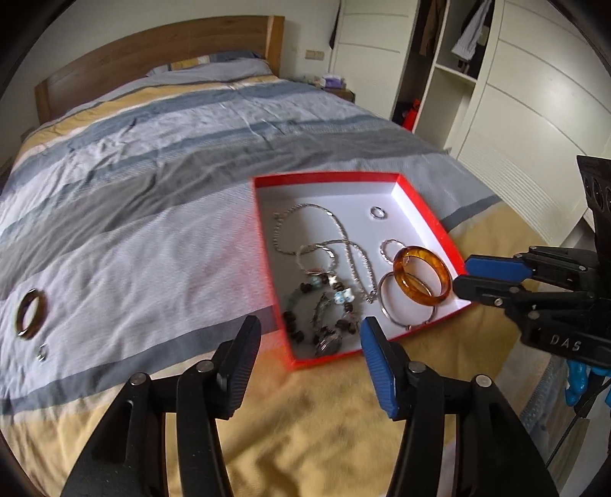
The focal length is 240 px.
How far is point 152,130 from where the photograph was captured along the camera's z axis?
0.464 meters

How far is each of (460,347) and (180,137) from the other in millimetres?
632

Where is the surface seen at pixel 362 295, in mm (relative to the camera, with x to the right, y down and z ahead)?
(51, 34, 224)

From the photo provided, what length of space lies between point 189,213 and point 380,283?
241 millimetres

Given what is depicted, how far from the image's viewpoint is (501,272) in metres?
0.139

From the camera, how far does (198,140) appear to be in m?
0.410

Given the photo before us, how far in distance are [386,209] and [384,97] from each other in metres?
1.433

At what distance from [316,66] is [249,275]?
2.041 meters

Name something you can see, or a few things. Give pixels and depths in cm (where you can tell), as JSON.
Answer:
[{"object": "silver chain", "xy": [348, 244]}, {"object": "amber bangle", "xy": [420, 281]}, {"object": "dark bangle", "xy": [29, 313]}, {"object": "watch", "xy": [325, 317], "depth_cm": 20.4}, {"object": "small ring", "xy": [41, 351]}, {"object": "striped blanket", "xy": [133, 172], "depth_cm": 32.4}]

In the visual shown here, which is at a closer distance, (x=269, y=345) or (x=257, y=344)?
(x=257, y=344)

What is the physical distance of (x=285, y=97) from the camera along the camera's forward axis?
72.1 centimetres

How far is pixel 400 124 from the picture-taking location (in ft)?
4.558

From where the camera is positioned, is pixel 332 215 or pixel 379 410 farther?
pixel 332 215

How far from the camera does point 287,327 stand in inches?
7.54

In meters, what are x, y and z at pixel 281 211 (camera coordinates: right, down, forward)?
(-0.034, -0.059, 0.276)

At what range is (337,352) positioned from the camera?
185 millimetres

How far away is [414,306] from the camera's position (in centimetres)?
22.3

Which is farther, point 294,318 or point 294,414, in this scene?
point 294,318
